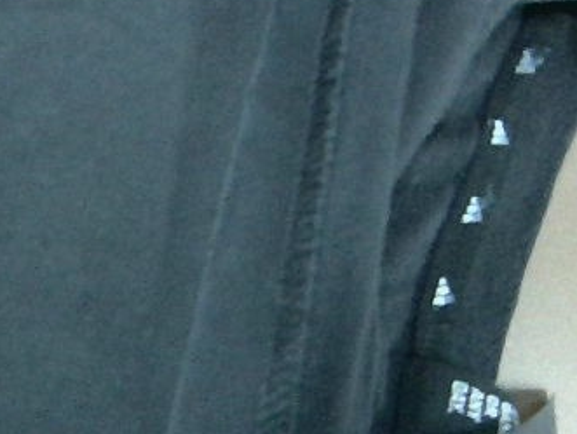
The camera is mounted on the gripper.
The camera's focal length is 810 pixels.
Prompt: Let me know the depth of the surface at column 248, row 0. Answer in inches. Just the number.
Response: 7.0

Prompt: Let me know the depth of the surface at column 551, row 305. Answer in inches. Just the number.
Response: 8.4

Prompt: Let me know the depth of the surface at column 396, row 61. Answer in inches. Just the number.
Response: 6.8

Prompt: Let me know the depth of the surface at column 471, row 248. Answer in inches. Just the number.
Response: 7.3

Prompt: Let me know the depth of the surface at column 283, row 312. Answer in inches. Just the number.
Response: 6.1

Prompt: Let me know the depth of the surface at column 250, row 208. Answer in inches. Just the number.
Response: 6.3

